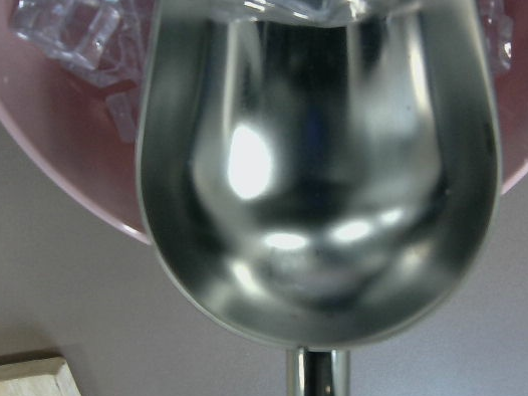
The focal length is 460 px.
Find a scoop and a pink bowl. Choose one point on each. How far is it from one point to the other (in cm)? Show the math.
Scoop: pixel (318, 165), depth ~ 14.4 cm
Pink bowl: pixel (55, 117), depth ~ 16.5 cm
Difference across the image ~ 9.3 cm
Depth difference = 16.5 - 14.4 = 2.1 cm
Distance = sqrt(difference across the image**2 + depth difference**2) = sqrt(9.3**2 + 2.1**2) = 9.5 cm
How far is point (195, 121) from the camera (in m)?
0.145
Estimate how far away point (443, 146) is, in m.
0.143
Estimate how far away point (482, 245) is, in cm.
13.6
